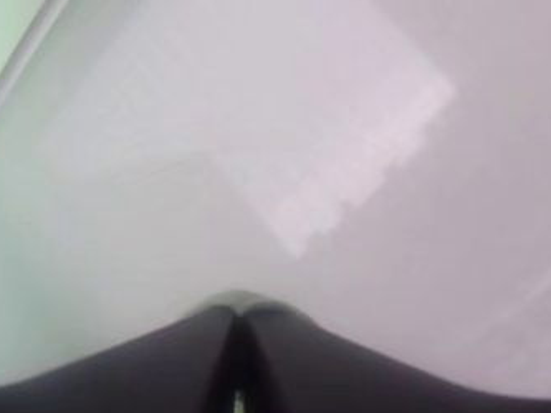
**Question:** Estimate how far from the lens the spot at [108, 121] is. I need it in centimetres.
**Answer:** 80.6 centimetres

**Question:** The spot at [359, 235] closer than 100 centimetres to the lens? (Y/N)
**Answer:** Y

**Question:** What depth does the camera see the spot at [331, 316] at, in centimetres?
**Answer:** 74.1 centimetres

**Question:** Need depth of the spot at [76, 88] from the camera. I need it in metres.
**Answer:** 0.817 metres

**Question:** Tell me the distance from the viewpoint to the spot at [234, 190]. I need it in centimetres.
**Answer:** 75.2 centimetres

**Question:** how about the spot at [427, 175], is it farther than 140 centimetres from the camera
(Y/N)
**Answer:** N

